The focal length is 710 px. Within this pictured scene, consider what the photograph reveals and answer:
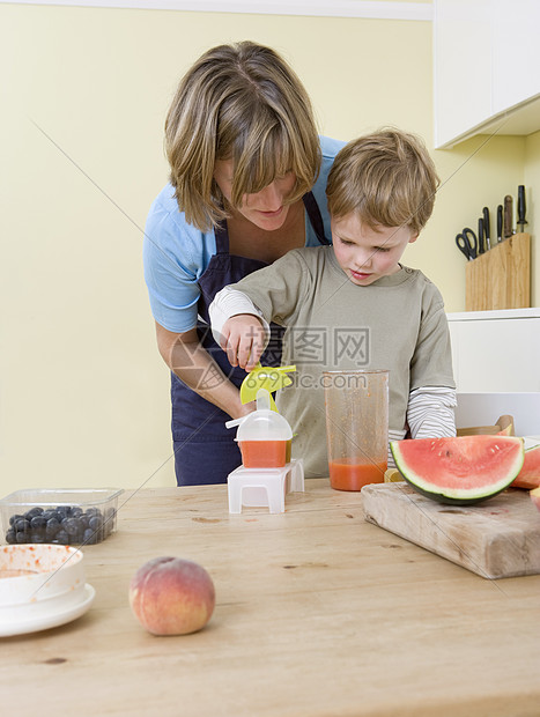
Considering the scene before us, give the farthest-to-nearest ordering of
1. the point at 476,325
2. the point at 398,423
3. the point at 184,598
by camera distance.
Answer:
the point at 476,325
the point at 398,423
the point at 184,598

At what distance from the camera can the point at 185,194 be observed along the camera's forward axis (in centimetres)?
131

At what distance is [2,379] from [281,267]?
177cm

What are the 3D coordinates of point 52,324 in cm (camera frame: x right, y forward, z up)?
(-87, 285, 14)

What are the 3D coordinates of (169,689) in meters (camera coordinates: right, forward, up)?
(-0.07, 0.49, -0.23)

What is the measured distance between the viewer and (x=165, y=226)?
1496 millimetres

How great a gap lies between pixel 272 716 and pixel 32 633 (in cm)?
24

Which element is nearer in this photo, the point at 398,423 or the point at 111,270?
the point at 398,423

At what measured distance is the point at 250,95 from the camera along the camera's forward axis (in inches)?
47.3

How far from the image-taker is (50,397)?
2.85 meters

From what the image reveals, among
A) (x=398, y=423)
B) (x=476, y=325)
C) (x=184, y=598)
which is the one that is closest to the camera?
(x=184, y=598)

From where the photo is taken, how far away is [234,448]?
176 centimetres

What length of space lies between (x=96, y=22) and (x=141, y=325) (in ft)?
3.92

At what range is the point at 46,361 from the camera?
2846mm

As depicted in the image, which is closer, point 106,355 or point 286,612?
point 286,612

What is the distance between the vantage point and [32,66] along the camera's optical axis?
9.10 feet

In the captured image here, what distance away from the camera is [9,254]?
9.24 ft

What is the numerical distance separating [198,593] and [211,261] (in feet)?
3.32

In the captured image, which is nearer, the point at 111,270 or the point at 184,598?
the point at 184,598

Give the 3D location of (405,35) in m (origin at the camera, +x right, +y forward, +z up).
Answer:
(0.57, 3.01, 1.36)

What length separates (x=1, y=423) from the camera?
284 cm

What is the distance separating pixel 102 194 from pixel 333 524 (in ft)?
7.32

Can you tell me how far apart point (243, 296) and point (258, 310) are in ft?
0.16
